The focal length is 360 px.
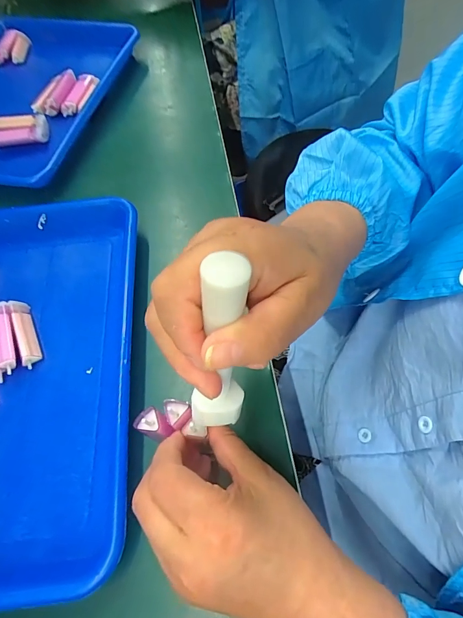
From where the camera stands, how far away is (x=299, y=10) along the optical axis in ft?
2.188

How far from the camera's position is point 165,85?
1.763 feet

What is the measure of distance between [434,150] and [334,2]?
65.1cm

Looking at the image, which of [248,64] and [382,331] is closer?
[382,331]

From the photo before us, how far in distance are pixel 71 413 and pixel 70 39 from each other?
60.0cm

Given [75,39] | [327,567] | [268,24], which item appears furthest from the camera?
[268,24]

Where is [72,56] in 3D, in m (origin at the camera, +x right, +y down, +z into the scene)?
(-0.253, -0.407, 0.610)

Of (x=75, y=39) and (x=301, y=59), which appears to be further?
(x=301, y=59)

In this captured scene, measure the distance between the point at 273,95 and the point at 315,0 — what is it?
18.2 cm

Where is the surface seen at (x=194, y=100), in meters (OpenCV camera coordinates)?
(-0.048, -0.282, 0.500)

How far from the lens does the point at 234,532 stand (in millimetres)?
174

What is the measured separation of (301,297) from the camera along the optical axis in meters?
0.165

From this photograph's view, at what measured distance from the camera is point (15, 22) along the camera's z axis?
59.2 centimetres

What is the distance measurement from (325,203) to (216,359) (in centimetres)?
15.8

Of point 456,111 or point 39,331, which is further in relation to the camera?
point 39,331

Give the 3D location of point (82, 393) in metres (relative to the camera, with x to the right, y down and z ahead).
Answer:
(-0.122, 0.071, 0.310)

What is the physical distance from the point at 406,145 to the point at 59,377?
344 mm

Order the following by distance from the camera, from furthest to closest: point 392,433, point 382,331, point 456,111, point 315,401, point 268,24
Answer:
point 268,24 > point 315,401 > point 382,331 > point 392,433 > point 456,111

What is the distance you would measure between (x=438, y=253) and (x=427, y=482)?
0.171m

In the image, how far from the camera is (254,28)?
0.740 m

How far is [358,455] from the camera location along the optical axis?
1.041ft

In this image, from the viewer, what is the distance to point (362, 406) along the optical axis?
0.334 m

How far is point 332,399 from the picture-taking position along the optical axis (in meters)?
0.358
